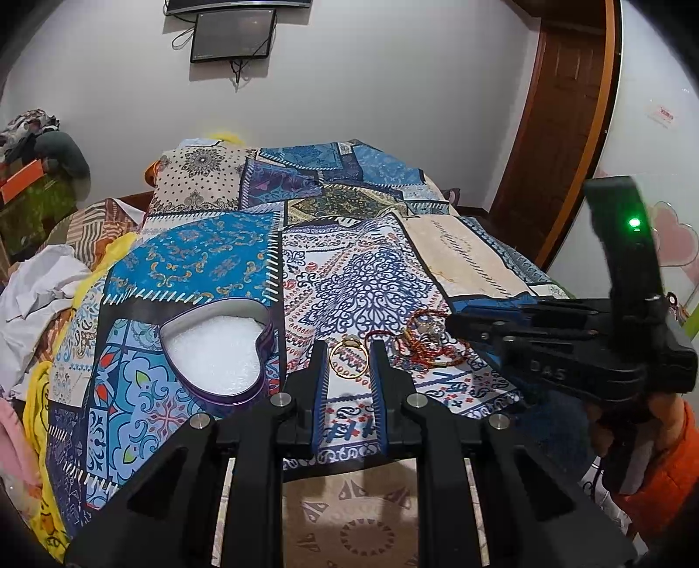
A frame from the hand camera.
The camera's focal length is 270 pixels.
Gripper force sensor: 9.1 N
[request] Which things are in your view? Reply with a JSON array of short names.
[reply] ["bed", "patterned bedspread", "heart-shaped container", "gold-coloured rings", "tangled red and gold strands", "black handheld device", "orange sleeve", "brown door", "wall-mounted screen", "pile of cloth"]
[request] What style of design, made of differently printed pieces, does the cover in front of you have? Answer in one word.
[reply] Patchwork
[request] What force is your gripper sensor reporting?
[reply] My gripper force sensor reads 9.1 N.
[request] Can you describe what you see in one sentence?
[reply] My gripper is over a bed with a patchwork cover, where a heart-shaped container and some tangled jewellery-like items lie, while an orange-sleeved arm holds a black device on the right.
[request] At what distance from the camera does the bedspread at (358, 270) appear? No need to be exact. Don't use digits.
[reply] Twenty-eight centimetres.
